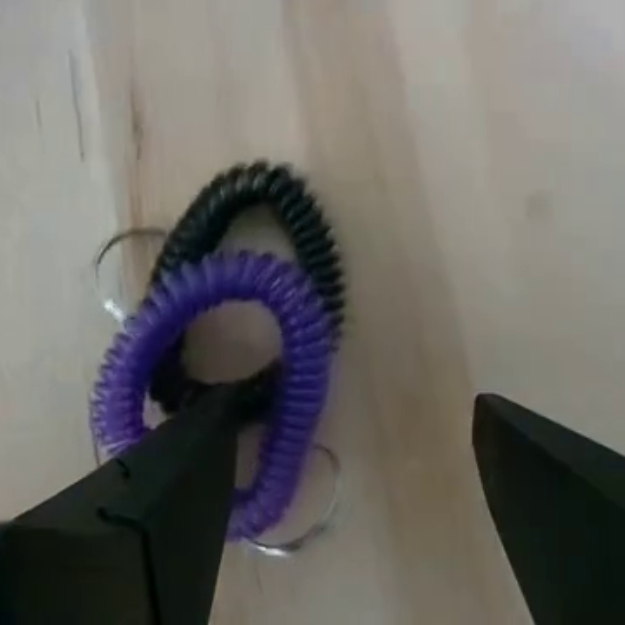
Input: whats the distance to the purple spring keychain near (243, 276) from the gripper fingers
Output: 3.5 centimeters.
